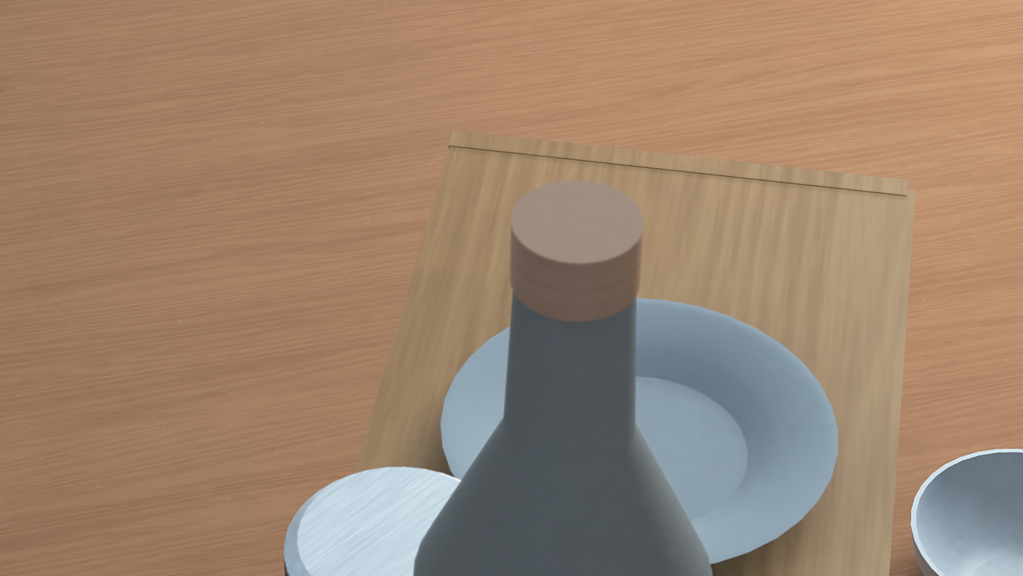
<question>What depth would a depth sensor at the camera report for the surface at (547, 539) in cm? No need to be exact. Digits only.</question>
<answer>63</answer>
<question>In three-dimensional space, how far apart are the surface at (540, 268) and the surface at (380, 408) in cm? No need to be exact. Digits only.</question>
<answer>41</answer>
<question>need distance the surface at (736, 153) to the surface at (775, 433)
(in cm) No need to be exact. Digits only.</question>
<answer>98</answer>
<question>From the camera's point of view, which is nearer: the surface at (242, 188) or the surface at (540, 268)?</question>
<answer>surface at (540, 268)</answer>
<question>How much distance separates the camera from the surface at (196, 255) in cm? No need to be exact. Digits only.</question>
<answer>184</answer>
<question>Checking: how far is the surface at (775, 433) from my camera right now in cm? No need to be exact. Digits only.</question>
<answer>97</answer>
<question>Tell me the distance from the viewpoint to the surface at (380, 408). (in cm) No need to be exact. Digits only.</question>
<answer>99</answer>
